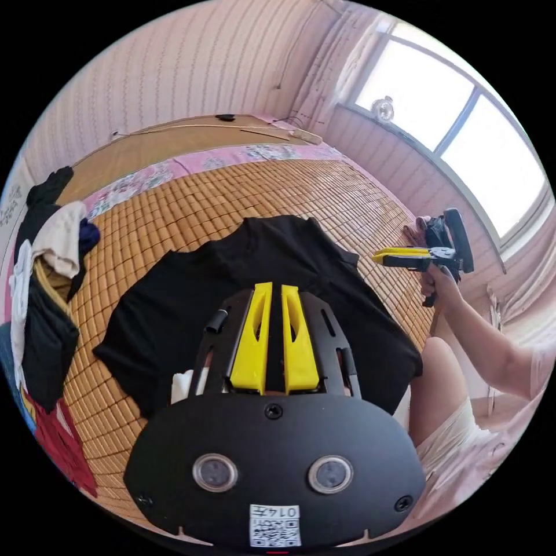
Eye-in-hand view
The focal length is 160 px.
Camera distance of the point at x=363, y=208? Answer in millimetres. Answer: 619 millimetres
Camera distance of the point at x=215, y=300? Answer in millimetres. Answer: 300 millimetres
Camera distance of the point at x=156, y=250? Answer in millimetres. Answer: 311 millimetres
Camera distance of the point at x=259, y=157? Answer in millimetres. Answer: 609 millimetres
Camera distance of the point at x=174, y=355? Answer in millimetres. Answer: 236 millimetres
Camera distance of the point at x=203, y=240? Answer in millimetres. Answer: 353 millimetres
